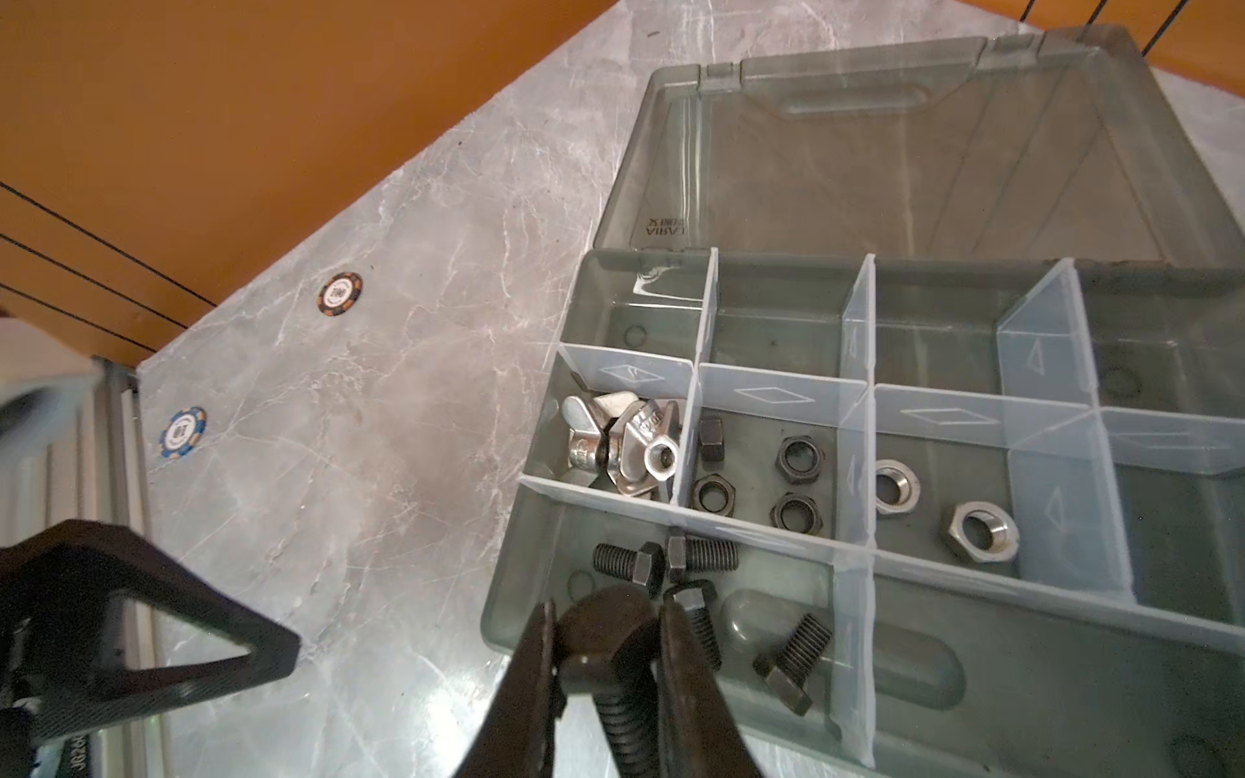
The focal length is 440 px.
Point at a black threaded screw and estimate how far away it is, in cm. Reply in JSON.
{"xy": [810, 638], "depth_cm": 18.2}
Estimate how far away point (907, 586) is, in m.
0.196
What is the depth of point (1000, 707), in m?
0.174
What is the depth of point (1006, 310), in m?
0.214
